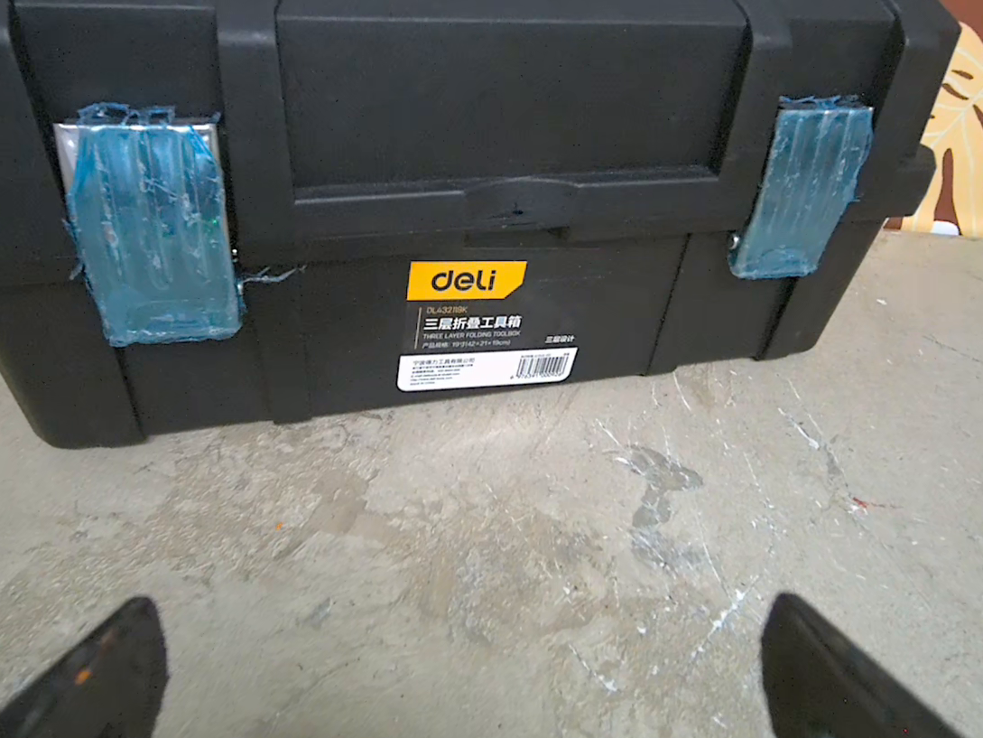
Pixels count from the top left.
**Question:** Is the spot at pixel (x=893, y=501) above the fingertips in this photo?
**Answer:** Yes

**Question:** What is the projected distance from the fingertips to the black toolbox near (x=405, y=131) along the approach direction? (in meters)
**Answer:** About 0.15 m

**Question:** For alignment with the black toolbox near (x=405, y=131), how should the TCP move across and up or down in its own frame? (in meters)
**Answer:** Left by 0.02 m, up by 0.04 m

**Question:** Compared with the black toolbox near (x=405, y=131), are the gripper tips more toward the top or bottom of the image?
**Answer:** Bottom

